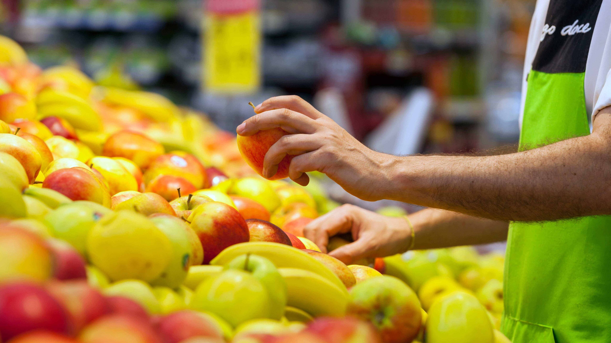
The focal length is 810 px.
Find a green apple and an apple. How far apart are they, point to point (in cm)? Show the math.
Green apple: at (233, 297), depth: about 74.6 cm
Apple: at (128, 246), depth: about 76.1 cm
Difference across the image: about 11.0 cm
Depth difference = 76.1 - 74.6 = 1.5 cm
Straight-line distance = sqrt(difference across the image^2 + depth difference^2) = sqrt(11.0^2 + 1.5^2) = 11.1 cm
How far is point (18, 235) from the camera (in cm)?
70.6
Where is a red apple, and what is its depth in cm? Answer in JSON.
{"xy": [344, 330], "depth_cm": 69.3}
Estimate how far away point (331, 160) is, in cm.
98.8
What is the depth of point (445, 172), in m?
0.984
